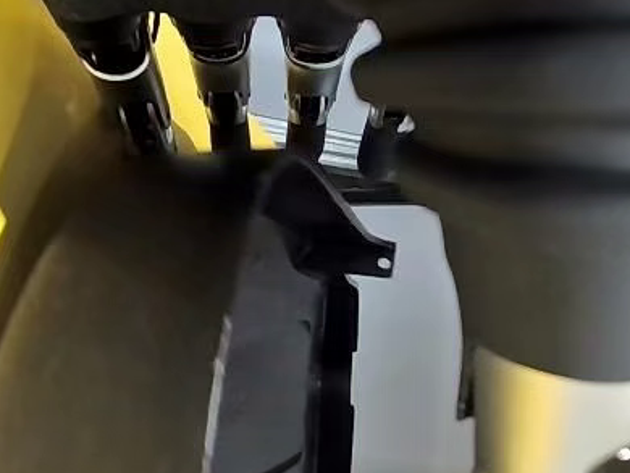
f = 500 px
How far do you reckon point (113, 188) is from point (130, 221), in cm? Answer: About 1.6 centimeters.
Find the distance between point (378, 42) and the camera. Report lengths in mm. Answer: Depth: 69 millimeters.
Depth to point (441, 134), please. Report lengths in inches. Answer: The depth is 2.5 inches.
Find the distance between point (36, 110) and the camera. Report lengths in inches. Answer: Roughly 5.0 inches.
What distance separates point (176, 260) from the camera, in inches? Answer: Its depth is about 4.2 inches.
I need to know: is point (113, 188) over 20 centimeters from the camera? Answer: nope
